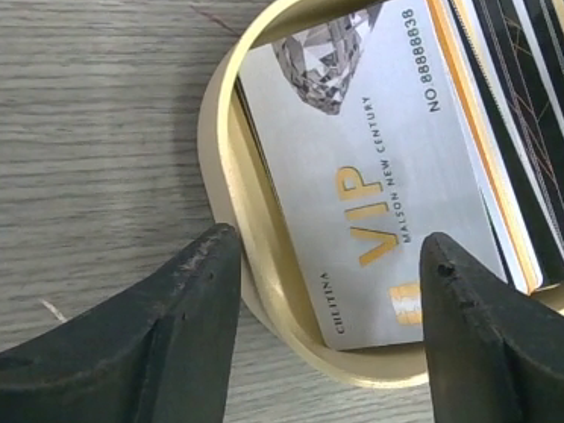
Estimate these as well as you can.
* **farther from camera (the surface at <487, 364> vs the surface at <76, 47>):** The surface at <76, 47>.
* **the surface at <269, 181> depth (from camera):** 171 millimetres.
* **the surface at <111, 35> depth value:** 180 millimetres.
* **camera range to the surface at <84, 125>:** 179 millimetres.
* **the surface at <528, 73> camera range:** 164 millimetres.
